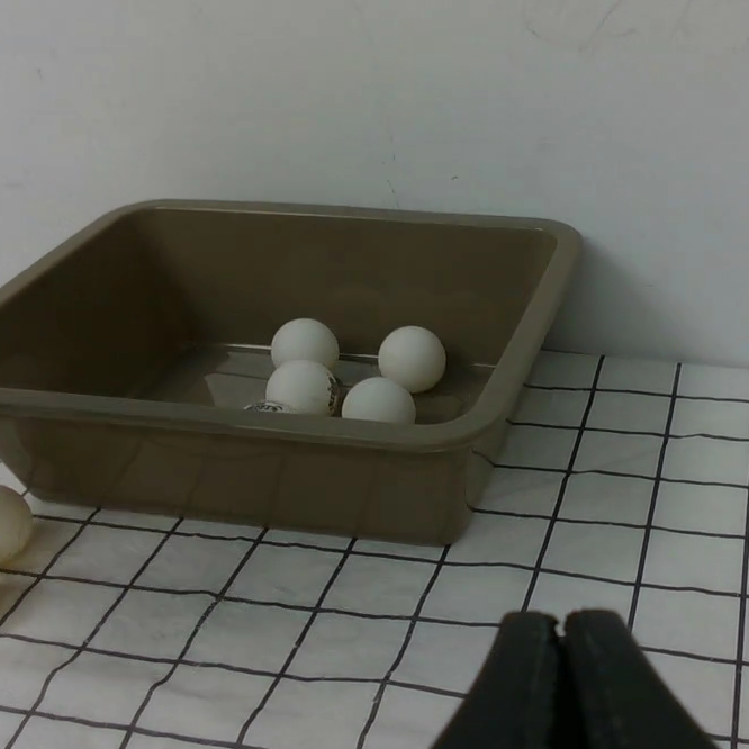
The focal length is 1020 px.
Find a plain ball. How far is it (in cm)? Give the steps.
Pixel: (413, 352)
Opposite edges: (385, 340), (441, 375)
Size in pixels = √((441 − 385)² + (375 − 340)²) = 66 px
True size ≈ 3.9 cm
Distance = focal length × true size / size in pixels = 1020 × 3.9 / 66 = 60.3 cm
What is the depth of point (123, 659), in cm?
45.2
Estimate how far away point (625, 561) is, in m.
0.489
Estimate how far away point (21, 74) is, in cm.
63.7
